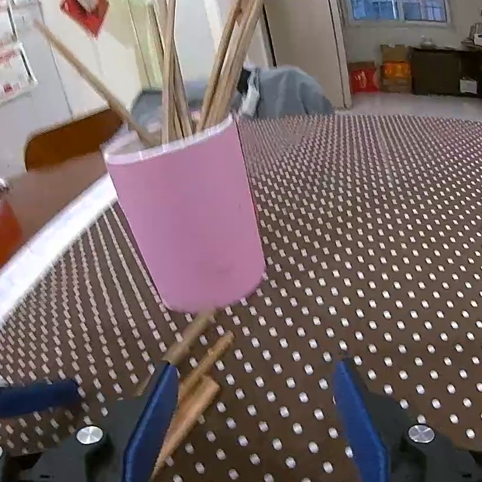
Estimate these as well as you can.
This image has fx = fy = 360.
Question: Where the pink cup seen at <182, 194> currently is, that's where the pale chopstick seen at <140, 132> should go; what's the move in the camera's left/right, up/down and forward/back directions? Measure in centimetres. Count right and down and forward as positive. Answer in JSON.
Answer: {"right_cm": 4, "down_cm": 5, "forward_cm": -3}

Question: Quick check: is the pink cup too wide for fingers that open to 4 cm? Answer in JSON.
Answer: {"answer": true}

